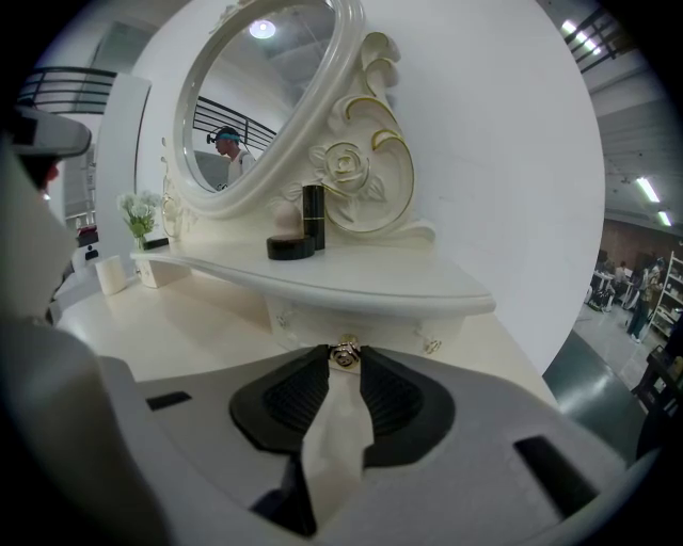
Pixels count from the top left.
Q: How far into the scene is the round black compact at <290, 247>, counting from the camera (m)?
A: 0.143 metres from the camera.
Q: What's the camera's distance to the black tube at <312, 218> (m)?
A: I'd estimate 0.175 metres.
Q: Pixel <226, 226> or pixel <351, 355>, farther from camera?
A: Pixel <226, 226> is more distant.
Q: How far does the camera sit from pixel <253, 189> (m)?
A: Around 0.211 metres.
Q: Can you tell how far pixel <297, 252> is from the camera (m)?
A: Pixel <297, 252> sits about 0.146 metres away.
